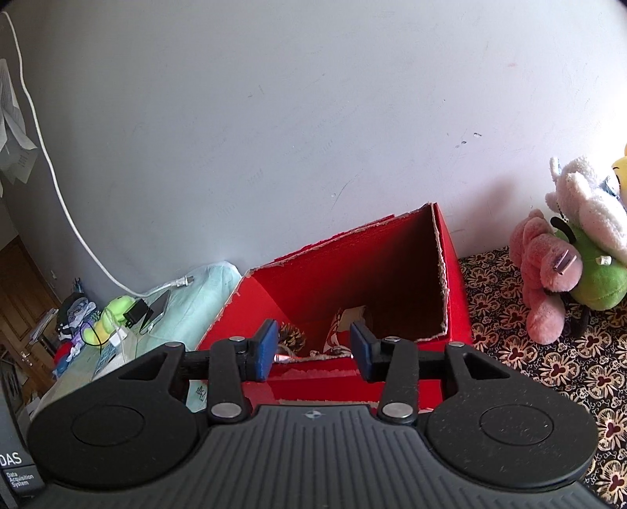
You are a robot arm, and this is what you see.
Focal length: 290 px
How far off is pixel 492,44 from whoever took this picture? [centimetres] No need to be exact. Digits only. 25
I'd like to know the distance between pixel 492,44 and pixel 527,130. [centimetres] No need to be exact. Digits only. 13
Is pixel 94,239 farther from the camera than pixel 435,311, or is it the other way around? pixel 94,239
